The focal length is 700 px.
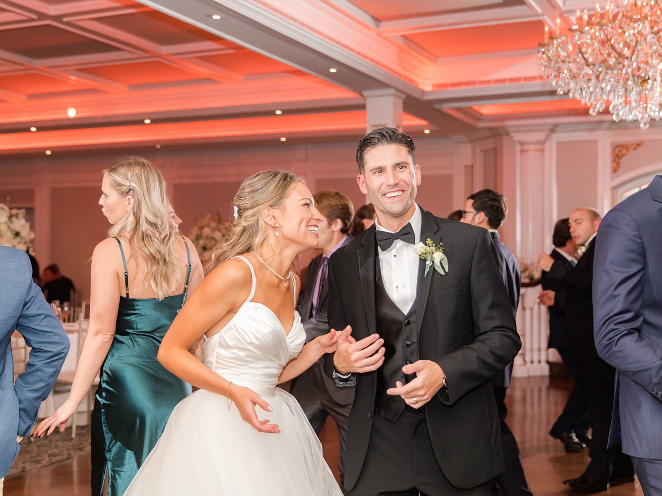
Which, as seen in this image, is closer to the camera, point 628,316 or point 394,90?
point 628,316

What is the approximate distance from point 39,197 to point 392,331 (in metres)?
13.3

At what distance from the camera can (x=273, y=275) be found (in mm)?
2377

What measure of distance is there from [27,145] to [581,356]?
1115 centimetres

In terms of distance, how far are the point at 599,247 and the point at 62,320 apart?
5687 mm

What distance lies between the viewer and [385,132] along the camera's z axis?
2.28 m

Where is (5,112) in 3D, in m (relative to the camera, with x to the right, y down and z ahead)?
(-5.22, -2.18, 11.25)

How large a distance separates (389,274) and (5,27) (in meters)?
6.22

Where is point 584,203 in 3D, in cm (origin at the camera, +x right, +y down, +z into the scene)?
(377, -66, 1028)

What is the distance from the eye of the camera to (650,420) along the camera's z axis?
205 centimetres

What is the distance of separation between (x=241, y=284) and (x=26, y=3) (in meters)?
5.32

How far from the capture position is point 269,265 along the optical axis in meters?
2.37

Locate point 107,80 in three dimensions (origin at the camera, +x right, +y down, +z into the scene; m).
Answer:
(-3.11, -2.33, 9.73)

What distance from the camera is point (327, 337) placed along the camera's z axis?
2282 mm

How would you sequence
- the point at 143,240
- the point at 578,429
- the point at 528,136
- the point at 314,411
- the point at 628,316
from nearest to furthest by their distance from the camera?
the point at 628,316, the point at 143,240, the point at 314,411, the point at 578,429, the point at 528,136

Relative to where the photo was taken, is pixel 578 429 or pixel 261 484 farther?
pixel 578 429

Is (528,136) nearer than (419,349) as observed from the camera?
No

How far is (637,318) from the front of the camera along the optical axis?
2.03 metres

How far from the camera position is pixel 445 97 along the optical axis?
827 centimetres

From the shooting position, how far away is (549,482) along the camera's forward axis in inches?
185

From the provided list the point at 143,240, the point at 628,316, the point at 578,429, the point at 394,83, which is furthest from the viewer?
the point at 394,83

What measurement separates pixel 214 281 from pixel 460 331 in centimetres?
80

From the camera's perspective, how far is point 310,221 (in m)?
2.39
